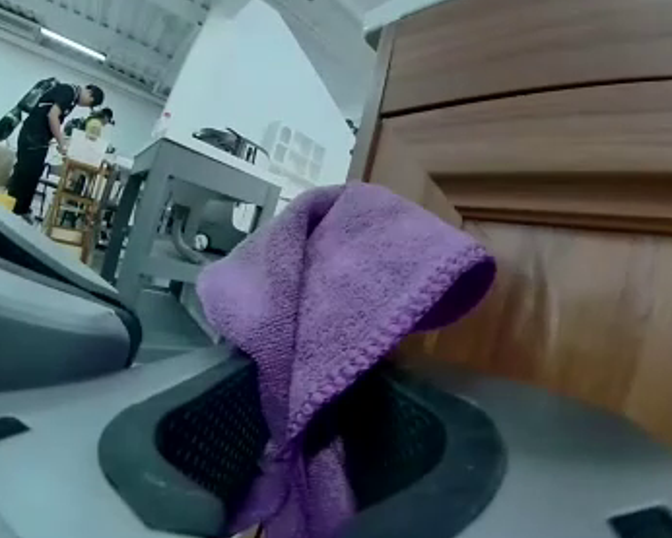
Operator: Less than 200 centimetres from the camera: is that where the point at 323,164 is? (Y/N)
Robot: N
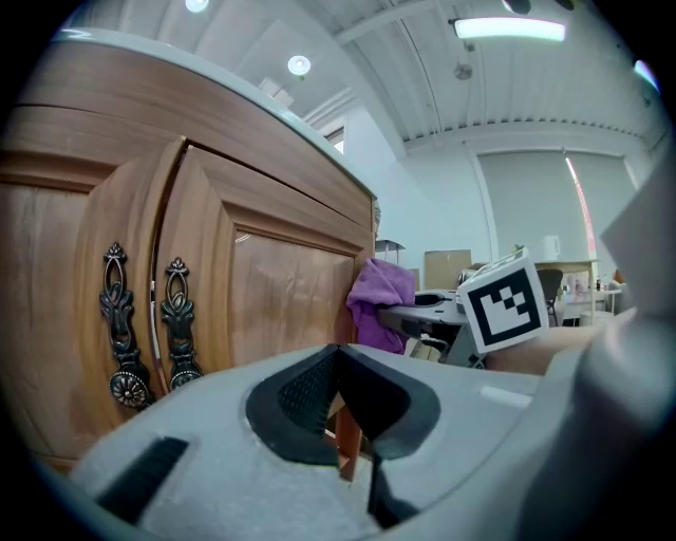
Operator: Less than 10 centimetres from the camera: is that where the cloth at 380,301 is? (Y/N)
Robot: N
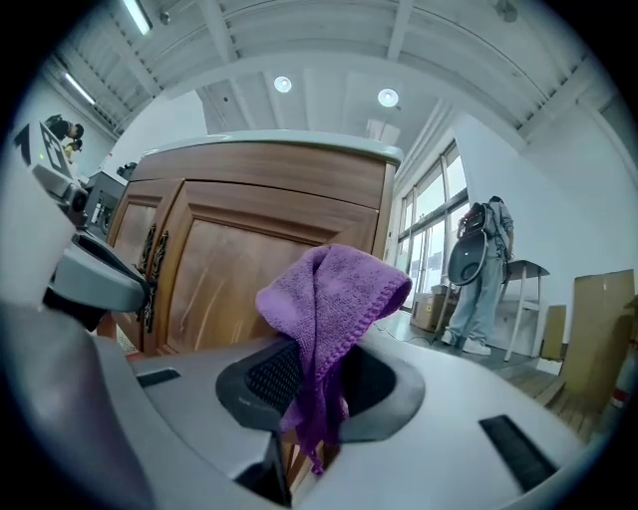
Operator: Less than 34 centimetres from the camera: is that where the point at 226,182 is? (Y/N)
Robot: Y
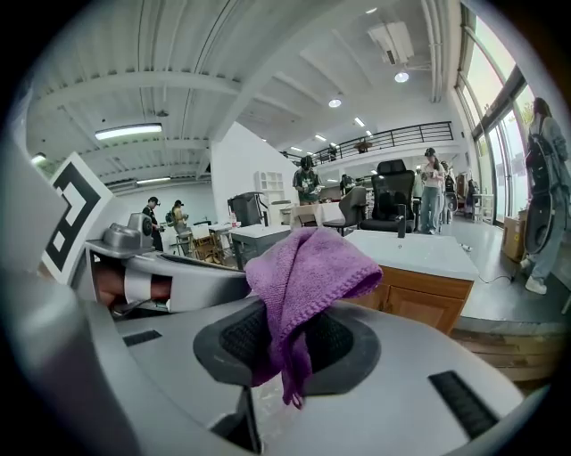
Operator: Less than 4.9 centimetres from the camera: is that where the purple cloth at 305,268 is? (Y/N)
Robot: N
